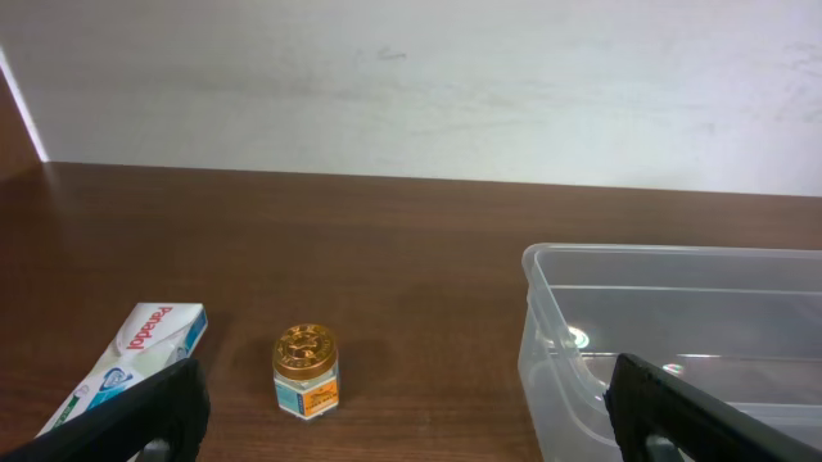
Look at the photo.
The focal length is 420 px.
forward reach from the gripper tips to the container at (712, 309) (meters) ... 0.18
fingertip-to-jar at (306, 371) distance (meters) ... 0.18
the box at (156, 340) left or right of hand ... left
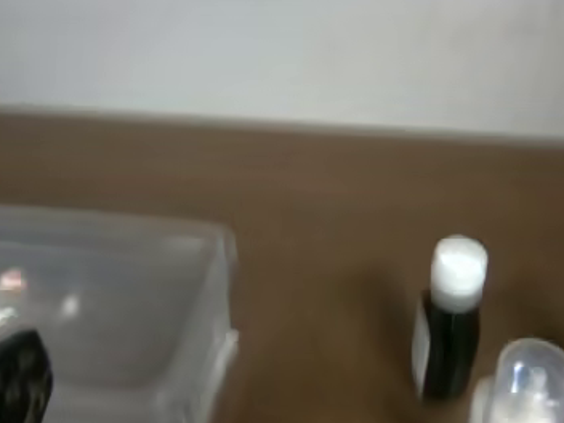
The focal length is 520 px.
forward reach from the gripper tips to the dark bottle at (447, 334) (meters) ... 0.17
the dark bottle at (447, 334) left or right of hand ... right
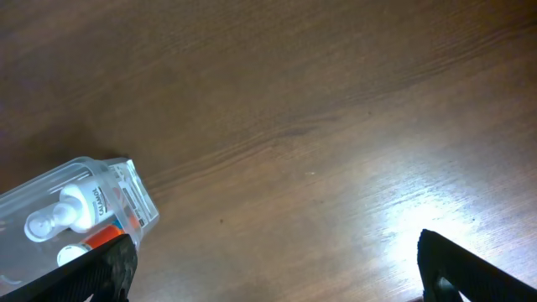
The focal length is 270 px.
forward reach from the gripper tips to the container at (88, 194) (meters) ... 0.20
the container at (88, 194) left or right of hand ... left
